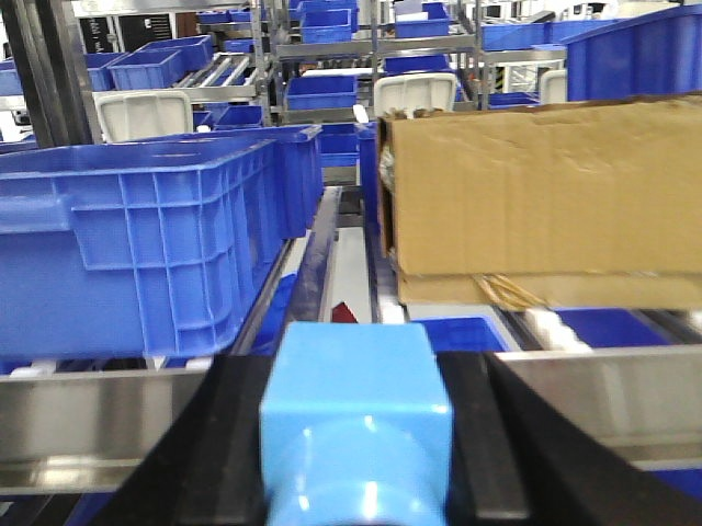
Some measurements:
The light blue block near (358,427) nearer to the lens than the cardboard box near (548,196)? Reply YES or NO. Answer: YES.
The surface at (357,505) nearer to the lens than the steel rail near (110,421)? Reply YES or NO. Answer: YES.
The surface at (258,216) nearer to the lens than the ribbed blue crate near (142,264)? Reply YES or NO. Answer: NO.
The surface at (131,176) nearer to the lens than the surface at (601,141)? Reply YES or NO. Answer: YES.
